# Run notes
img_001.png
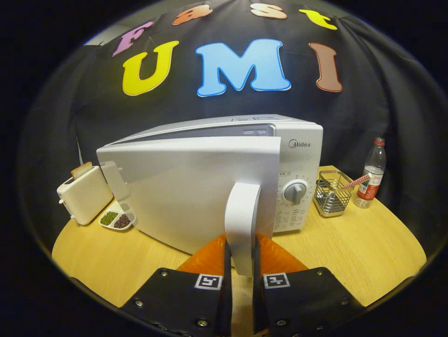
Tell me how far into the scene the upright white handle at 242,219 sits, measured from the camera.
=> I'd say 10.1cm.
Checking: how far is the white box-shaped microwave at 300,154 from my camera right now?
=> About 19.2cm.
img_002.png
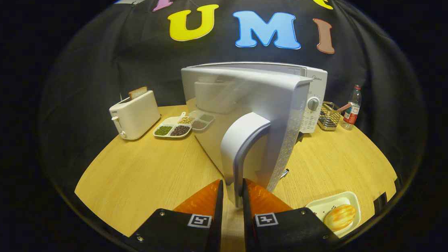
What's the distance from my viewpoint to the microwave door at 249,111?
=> Somewhere near 12.2cm.
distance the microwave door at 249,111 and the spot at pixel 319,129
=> About 45.1cm.
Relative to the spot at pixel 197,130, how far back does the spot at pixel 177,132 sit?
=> Around 12.0cm deeper.
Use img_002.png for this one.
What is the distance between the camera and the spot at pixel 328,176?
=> About 22.9cm.
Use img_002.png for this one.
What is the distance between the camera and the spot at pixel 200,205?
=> 8.7cm or so.
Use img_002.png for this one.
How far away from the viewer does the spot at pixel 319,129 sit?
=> 41.4cm.
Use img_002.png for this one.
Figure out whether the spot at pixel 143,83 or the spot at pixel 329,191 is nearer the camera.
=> Looks like the spot at pixel 329,191.
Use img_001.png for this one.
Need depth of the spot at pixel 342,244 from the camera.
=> It's roughly 20.4cm from the lens.
